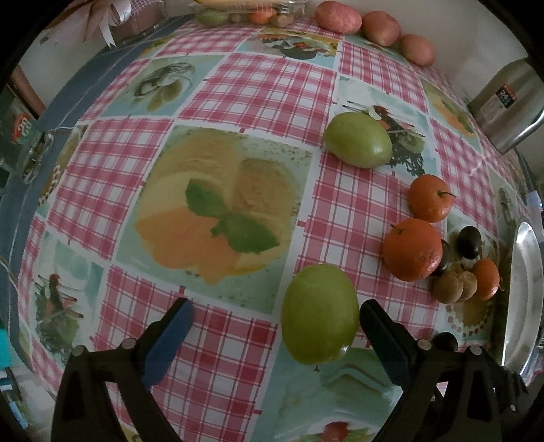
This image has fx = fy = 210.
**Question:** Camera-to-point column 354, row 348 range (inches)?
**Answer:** The estimated depth of point column 354, row 348 from the camera is 4.5 inches.

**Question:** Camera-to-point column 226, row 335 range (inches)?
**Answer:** The estimated depth of point column 226, row 335 from the camera is 4.4 inches.

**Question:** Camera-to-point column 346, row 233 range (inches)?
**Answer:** The estimated depth of point column 346, row 233 from the camera is 5.2 inches.

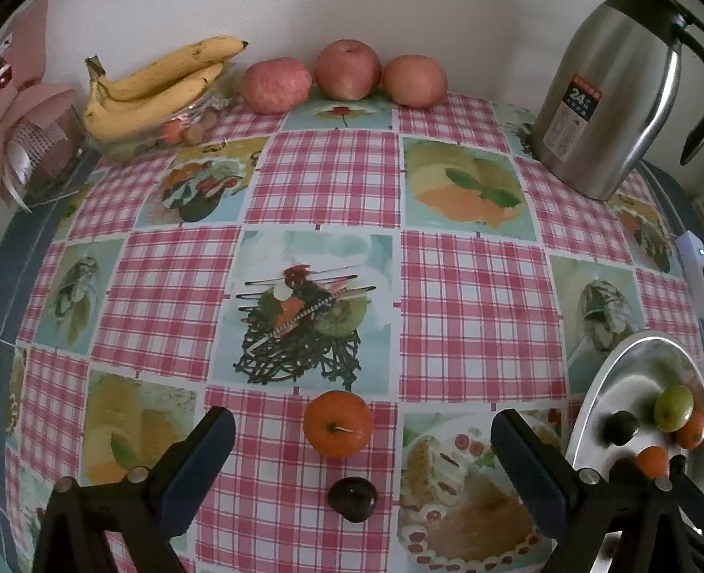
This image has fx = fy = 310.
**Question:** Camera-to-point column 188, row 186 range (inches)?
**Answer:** The estimated depth of point column 188, row 186 from the camera is 10.3 inches.

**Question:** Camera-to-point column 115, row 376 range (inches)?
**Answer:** The estimated depth of point column 115, row 376 from the camera is 7.1 inches.

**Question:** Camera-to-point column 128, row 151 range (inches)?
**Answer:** The estimated depth of point column 128, row 151 from the camera is 11.3 inches.

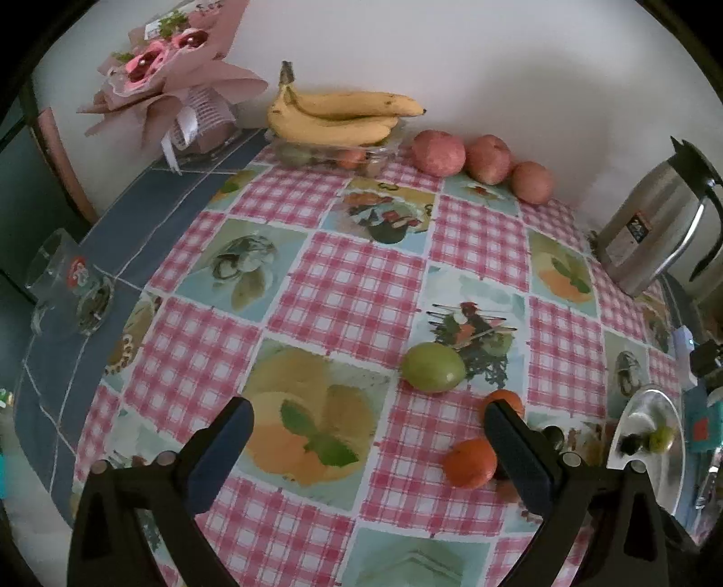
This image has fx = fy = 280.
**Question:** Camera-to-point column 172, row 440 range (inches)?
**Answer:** The estimated depth of point column 172, row 440 from the camera is 7.2 inches.

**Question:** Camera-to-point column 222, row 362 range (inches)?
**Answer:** The estimated depth of point column 222, row 362 from the camera is 8.7 inches.

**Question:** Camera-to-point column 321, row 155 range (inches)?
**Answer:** The estimated depth of point column 321, row 155 from the camera is 13.4 inches.

